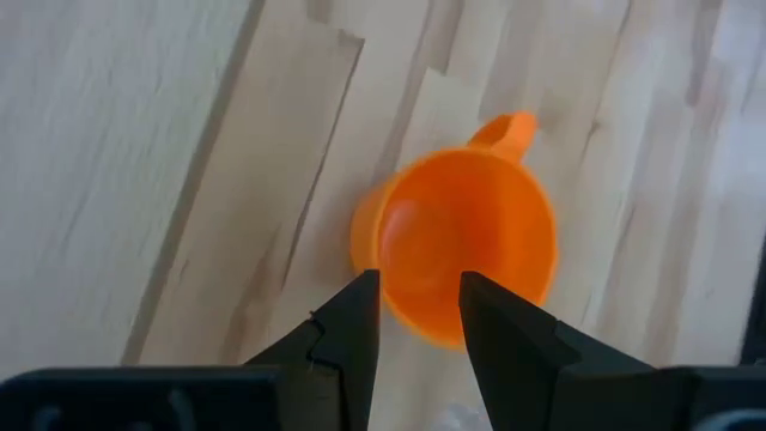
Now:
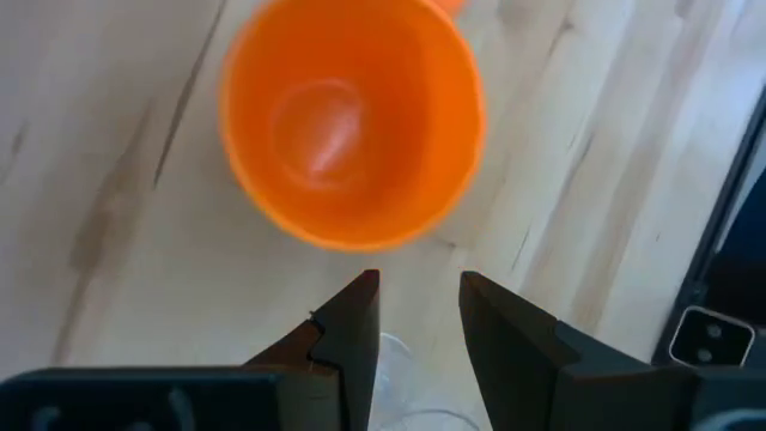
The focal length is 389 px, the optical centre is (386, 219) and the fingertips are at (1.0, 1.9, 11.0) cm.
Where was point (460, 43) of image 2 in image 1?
[529, 178]
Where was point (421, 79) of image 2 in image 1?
[496, 200]
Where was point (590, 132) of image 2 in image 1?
[631, 205]
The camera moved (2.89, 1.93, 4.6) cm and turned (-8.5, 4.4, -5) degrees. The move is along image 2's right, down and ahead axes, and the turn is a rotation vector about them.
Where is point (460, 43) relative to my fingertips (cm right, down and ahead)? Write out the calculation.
Same point in image 1: (529, 178)
Lens distortion: small
Corrected for the turn = (529, 178) rotated by (8.5, -4.4, 5) degrees = (504, 132)
Parallax in y = 132 − 43 = 89 px
Pixels from centre = 132 − 219 = -87 px
Depth = (focal length × move down − pixels from centre × move ahead) ÷ parallax = (389 × 1.93 − (-87) × 4.6) ÷ 89 = (750.77 − (-400.2)) ÷ 89 = 1150.97 ÷ 89 = 12.9 cm
Right of the camera = (x − centre x) × depth ÷ focal length = (460 − 386) × 12.9 ÷ 389 = 2.5 cm
Down from the camera = (y − centre y) × depth ÷ focal length = (43 − 219) × 12.9 ÷ 389 = -5.8 cm
Offset = (right, down, depth) − fingertips = (2.5, -5.8, 12.9) − (1.0, 1.9, 11.0) = (1.5, -7.7, 1.9) cm
Is that point where the fingertips would close? no
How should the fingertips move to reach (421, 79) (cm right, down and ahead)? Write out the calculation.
Same point in image 1: (496, 200)
Lens distortion: small
Corrected for the turn = (496, 200) rotated by (8.5, -4.4, 5) degrees = (470, 151)
Parallax in y = 151 − 79 = 72 px
Pixels from centre = 151 − 219 = -68 px
Depth = (focal length × move down − pixels from centre × move ahead) ÷ parallax = (389 × 1.93 − (-68) × 4.6) ÷ 72 = (750.77 − (-312.8)) ÷ 72 = 1063.57 ÷ 72 = 14.8 cm
Right of the camera = (x − centre x) × depth ÷ focal length = (421 − 386) × 14.8 ÷ 389 = 1.3 cm
Down from the camera = (y − centre y) × depth ÷ focal length = (79 − 219) × 14.8 ÷ 389 = -5.3 cm
Offset = (right, down, depth) − fingertips = (1.3, -5.3, 14.8) − (1.0, 1.9, 11.0) = (0.3, -7.2, 3.8) cm
Is that point where the fingertips would close? no
